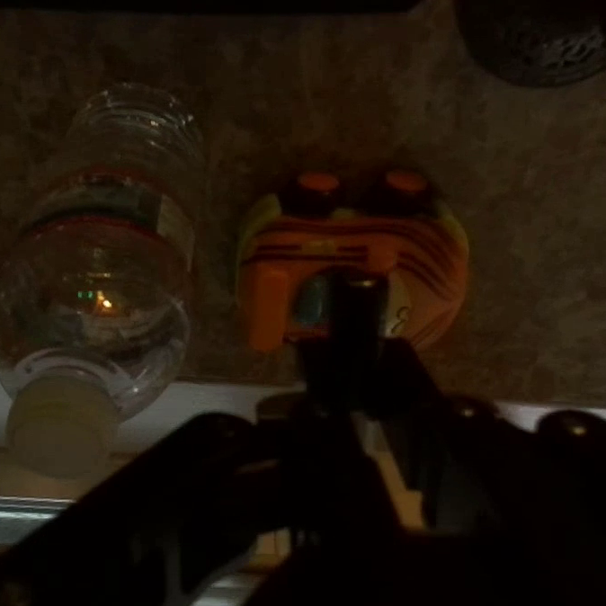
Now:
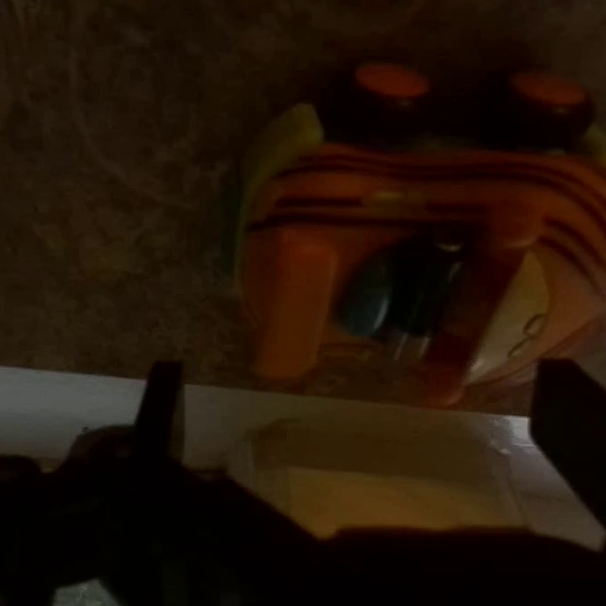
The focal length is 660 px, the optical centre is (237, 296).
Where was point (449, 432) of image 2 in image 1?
hidden
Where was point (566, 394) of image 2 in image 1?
on the gripper
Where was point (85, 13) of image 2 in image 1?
[216, 159]
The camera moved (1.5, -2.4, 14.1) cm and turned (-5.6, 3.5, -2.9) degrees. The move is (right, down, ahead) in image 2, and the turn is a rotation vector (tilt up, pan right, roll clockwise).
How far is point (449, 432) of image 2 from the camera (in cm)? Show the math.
Match in image 1: hidden, so can't triangulate
Estimated depth ≈ 38.0 cm
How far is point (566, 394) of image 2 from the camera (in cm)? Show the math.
Match in image 1: it moves with the camera, so can't triangulate
Estimated depth ≈ 14.5 cm
